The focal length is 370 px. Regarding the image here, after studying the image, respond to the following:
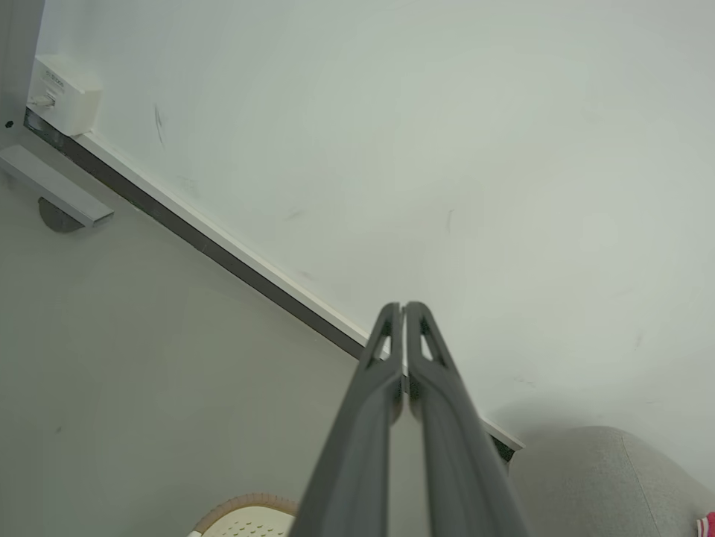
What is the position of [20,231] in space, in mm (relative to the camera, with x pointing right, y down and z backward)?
(-493, -54, -562)

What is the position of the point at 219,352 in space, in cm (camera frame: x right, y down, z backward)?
(-22.6, 13.9, -61.7)

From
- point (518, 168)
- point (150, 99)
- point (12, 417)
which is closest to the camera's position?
point (12, 417)

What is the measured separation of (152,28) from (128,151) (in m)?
0.208

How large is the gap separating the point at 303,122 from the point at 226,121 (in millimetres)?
129

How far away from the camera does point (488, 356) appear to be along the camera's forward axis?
2.303 feet

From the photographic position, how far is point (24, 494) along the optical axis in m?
0.374

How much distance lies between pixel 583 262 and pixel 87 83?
0.850 meters

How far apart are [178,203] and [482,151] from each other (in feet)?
1.754

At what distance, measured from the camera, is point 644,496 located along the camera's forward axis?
1.473ft

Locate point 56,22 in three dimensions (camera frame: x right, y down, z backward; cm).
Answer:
(-46.7, -38.2, -59.0)

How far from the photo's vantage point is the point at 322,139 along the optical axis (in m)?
0.581

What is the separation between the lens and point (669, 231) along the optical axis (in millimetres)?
512

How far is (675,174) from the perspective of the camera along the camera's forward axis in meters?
0.476

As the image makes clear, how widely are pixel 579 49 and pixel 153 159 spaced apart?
68.6cm

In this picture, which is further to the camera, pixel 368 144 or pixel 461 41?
pixel 368 144

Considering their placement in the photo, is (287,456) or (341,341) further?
(341,341)

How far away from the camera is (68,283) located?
0.552 m

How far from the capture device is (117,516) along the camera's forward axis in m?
0.403

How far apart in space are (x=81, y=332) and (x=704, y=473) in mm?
1245

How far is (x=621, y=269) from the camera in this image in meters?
0.557

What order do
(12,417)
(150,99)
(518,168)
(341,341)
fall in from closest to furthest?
(12,417)
(518,168)
(150,99)
(341,341)
